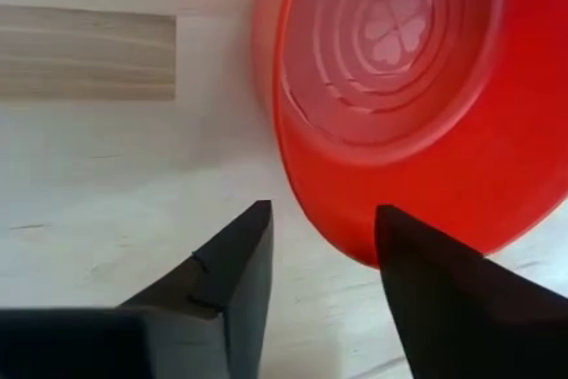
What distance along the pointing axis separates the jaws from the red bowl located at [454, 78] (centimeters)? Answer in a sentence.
That'd be 4.8cm.
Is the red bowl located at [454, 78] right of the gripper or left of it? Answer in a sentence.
It's right for the red bowl located at [454, 78].
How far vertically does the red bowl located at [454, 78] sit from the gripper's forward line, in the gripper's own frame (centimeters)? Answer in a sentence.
Move 2.8cm up.
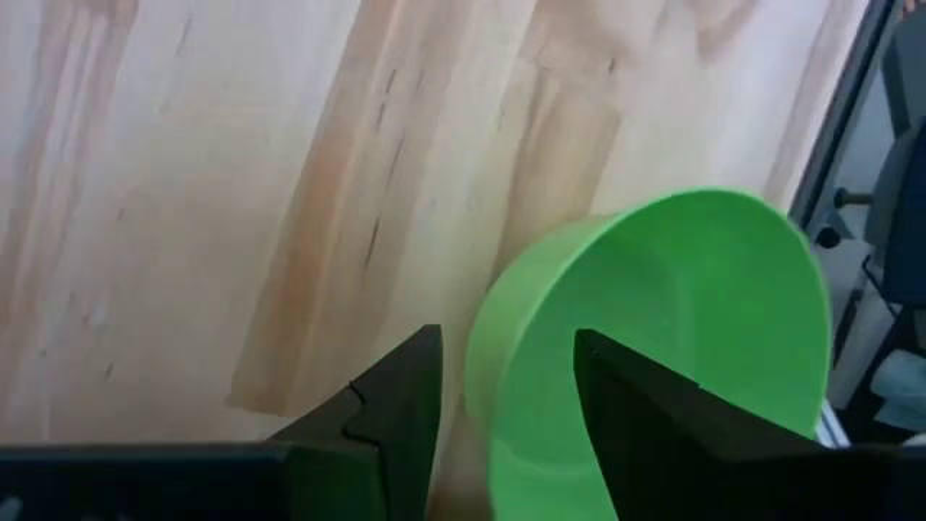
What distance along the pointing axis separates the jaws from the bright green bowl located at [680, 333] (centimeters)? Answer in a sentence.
That'd be 6.1cm.
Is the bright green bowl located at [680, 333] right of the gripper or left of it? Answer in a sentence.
It's right for the bright green bowl located at [680, 333].
